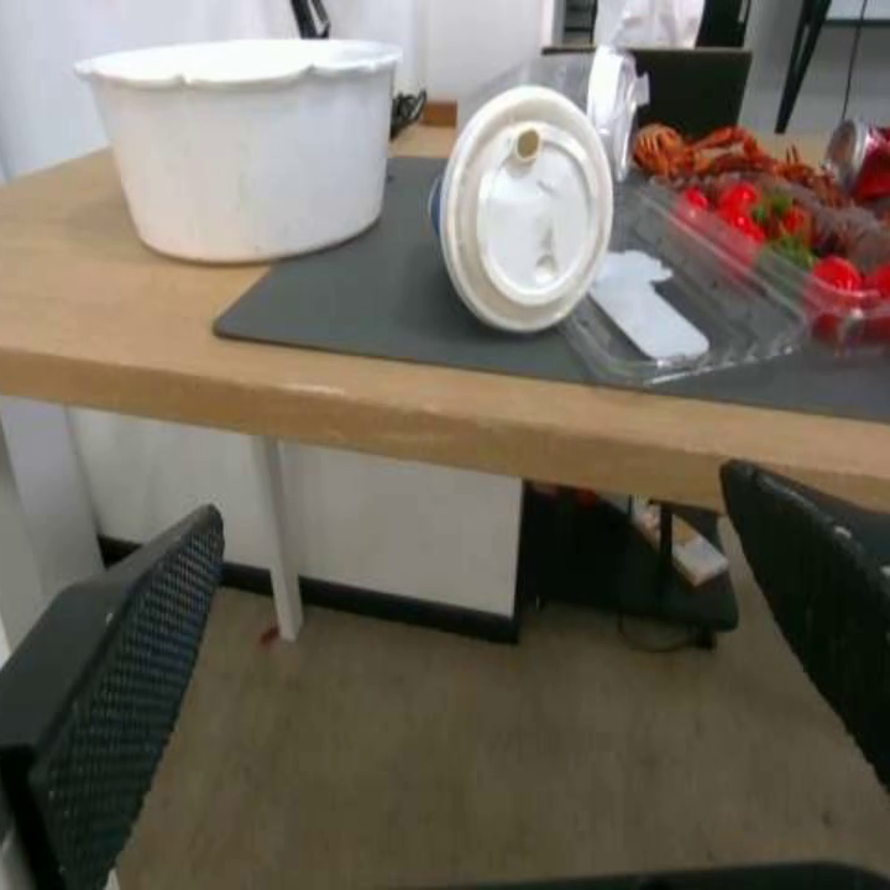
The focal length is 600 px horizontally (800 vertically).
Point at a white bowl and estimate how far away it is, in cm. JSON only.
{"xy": [251, 144], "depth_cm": 36.5}
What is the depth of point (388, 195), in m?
0.530
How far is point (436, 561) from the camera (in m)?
1.130
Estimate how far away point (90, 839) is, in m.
0.075
